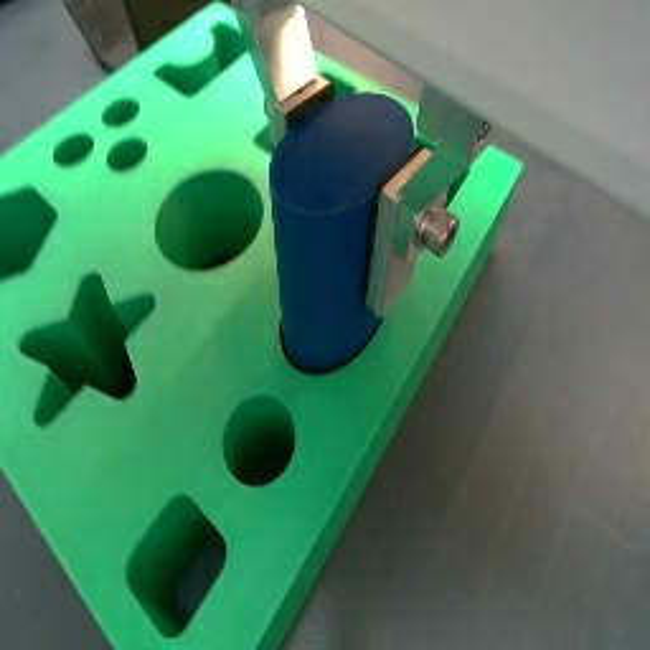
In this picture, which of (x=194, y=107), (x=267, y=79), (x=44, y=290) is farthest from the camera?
(x=194, y=107)

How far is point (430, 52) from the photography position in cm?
7.0

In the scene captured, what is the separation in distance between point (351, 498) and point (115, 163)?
183 millimetres

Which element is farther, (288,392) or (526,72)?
(288,392)

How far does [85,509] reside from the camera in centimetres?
13.5

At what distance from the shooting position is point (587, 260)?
0.243 meters

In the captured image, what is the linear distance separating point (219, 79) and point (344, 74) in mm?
76

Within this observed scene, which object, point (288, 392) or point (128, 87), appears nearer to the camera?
point (288, 392)

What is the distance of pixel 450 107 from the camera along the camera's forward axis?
0.322ft

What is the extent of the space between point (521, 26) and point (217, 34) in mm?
267

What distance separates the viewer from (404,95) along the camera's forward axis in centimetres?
31.5

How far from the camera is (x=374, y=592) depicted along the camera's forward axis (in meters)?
0.166

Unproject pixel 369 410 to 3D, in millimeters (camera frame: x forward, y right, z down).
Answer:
(149, 19, 23)

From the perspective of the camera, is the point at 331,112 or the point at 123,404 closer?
the point at 331,112

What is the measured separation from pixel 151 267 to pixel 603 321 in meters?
0.243

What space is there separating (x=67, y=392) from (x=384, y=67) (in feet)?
0.975

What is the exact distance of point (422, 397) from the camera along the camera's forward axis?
0.669ft

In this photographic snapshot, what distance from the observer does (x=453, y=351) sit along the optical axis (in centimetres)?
21.5

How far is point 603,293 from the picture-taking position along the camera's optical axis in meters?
0.232

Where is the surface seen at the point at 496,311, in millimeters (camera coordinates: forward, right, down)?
(227, 102, -7)

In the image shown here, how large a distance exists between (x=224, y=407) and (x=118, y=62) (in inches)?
11.86

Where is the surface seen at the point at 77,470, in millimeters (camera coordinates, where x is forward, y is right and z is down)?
(140, -85, 38)

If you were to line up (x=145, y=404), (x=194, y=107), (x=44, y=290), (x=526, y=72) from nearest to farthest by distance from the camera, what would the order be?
(x=526, y=72)
(x=145, y=404)
(x=44, y=290)
(x=194, y=107)
